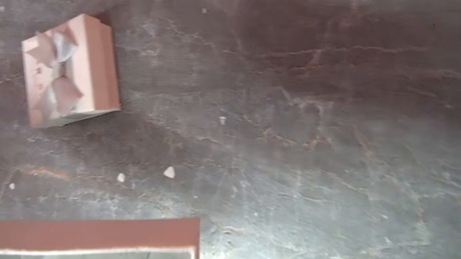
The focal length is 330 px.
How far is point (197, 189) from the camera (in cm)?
24.8
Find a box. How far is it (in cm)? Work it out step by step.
Pixel: (68, 55)
Edge pixels: (64, 23), (75, 120)
Apparent span = √((75 − 64)² + (120 − 23)²) = 98 px
Real span ≈ 7.5 cm
Depth = focal length × real span ÷ apparent span = 330 × 7.5 ÷ 98 = 25.3 cm
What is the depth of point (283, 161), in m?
0.220
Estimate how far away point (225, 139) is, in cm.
23.9
